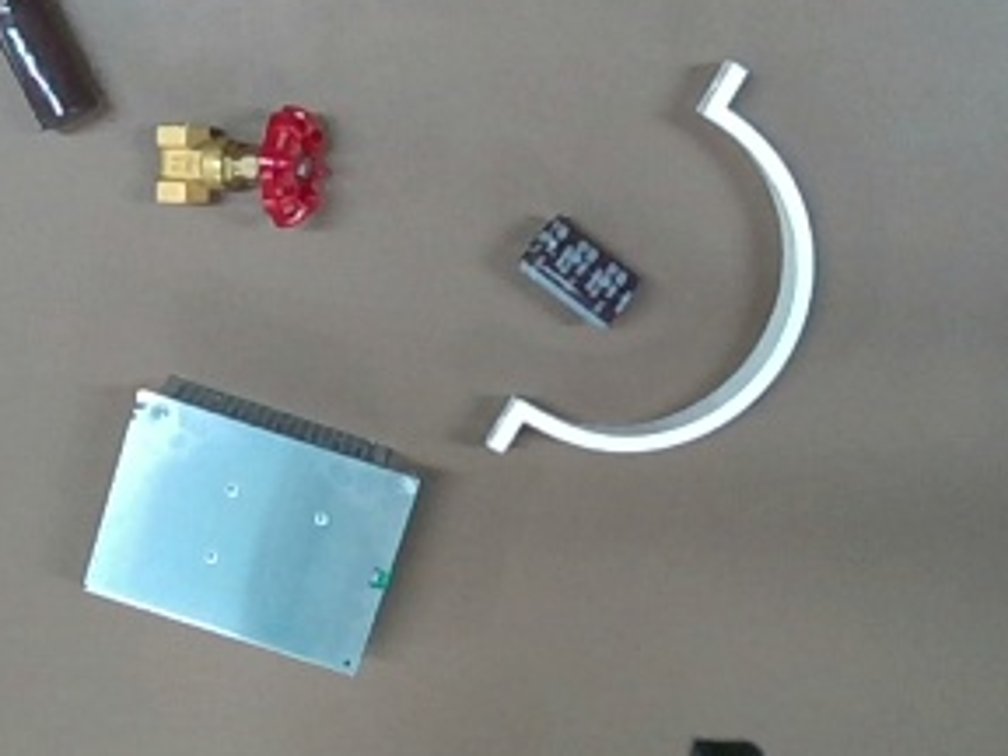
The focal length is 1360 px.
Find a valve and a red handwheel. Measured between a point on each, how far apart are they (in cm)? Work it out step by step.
Valve: at (201, 162), depth ≈ 59.4 cm
Red handwheel: at (295, 155), depth ≈ 57.4 cm
Difference in the image plane ≈ 4.2 cm
Depth difference = 59.4 − 57.4 = 2.0 cm
Distance = √(difference in the image plane² + depth difference²) = √(4.2² + 2.0²) = 4.7 cm
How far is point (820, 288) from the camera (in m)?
0.610
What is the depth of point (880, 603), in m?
0.632
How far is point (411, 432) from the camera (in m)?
0.631
